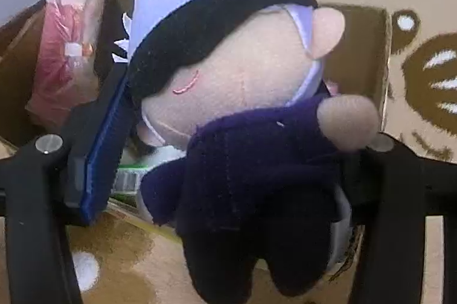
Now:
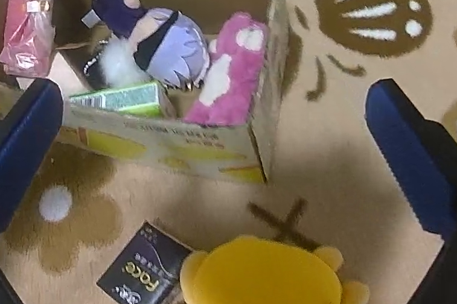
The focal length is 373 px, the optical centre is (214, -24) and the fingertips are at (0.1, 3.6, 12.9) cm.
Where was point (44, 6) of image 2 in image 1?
[87, 50]
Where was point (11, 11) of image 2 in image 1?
[45, 52]
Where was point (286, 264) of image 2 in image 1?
out of view
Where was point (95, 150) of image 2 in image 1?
[131, 221]
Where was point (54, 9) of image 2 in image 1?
[98, 54]
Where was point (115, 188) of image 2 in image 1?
[151, 267]
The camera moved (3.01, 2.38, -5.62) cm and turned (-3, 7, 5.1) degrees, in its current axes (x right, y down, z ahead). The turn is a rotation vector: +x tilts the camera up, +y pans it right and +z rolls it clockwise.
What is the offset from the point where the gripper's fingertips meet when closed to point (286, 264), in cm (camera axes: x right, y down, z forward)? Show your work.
Match in image 1: out of view, so can't triangulate
Depth by eye ≈ 16.0 cm
Right of the camera ≈ 4.0 cm
Down from the camera ≈ 16.2 cm
Offset = (right, down, depth) − fingertips = (4.0, 16.2, 16.0) − (0.1, 3.6, 12.9) = (3.9, 12.6, 3.1) cm
If I closed now, would that point be between the fingertips? no
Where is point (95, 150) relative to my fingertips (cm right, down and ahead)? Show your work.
Match in image 1: (131, 221)
Lens distortion: too large to triangulate
Depth by eye ≈ 27.1 cm
Right of the camera ≈ -9.8 cm
Down from the camera ≈ 14.3 cm
Offset = (right, down, depth) − fingertips = (-9.8, 14.3, 27.1) − (0.1, 3.6, 12.9) = (-9.9, 10.7, 14.2) cm
If I closed now, would that point be between the fingertips? no
